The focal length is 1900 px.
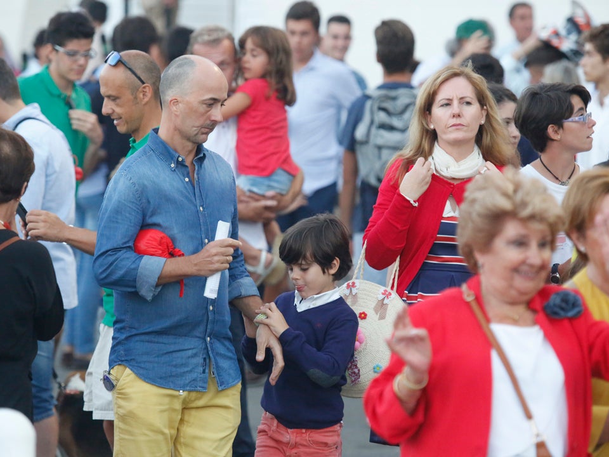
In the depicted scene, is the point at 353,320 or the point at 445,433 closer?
the point at 445,433

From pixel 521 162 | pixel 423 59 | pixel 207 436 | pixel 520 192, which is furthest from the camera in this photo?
pixel 423 59

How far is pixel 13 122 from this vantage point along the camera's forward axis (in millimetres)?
10611

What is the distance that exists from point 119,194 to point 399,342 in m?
2.56

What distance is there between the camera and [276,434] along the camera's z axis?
8.27 m

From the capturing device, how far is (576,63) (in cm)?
1687

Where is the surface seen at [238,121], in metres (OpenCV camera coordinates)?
(-0.45, -0.72, 12.90)

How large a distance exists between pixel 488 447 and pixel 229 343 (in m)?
2.83

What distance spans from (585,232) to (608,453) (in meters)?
0.76

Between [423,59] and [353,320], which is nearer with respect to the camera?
[353,320]

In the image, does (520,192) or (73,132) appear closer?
(520,192)

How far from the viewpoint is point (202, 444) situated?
26.1 ft

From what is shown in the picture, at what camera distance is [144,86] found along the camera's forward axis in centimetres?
915

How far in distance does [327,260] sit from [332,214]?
0.48m

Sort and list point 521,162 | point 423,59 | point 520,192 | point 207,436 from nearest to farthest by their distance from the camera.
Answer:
point 520,192
point 207,436
point 521,162
point 423,59

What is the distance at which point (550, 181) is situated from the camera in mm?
9396

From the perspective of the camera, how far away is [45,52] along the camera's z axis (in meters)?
14.8

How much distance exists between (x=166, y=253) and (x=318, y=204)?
8590 mm

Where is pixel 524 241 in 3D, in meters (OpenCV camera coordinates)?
(0.63, 0.04, 5.48)

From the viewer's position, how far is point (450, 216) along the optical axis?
27.1ft

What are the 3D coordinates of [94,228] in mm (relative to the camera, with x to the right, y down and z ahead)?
(-1730, -3, 15704)

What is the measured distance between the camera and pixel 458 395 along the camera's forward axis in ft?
18.1

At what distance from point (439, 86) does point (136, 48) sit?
22.6 ft
